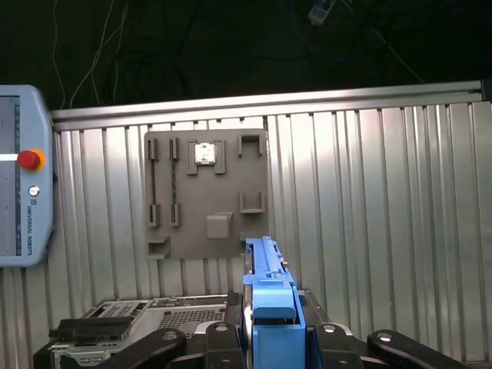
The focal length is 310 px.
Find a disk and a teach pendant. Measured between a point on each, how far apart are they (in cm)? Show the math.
Disk: at (268, 280), depth ≈ 14.0 cm
Teach pendant: at (24, 176), depth ≈ 48.7 cm
Gap in the image plane ≈ 37.4 cm
Depth gap = 48.7 − 14.0 = 34.7 cm
Total distance = √(gap in the image plane² + depth gap²) = √(37.4² + 34.7²) = 51.0 cm
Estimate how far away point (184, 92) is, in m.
1.356
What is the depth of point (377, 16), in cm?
134.6
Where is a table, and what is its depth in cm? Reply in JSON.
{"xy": [368, 231], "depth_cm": 52.3}
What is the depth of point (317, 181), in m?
0.523
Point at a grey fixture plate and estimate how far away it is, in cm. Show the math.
Pixel: (207, 192)
Edge pixels: (204, 131), (207, 258)
Size in the image = √((207 − 204)² + (258 − 131)²) = 127 px
Actual size ≈ 21.6 cm
Depth = focal length × actual size / size in the image = 310 × 21.6 / 127 = 52.7 cm
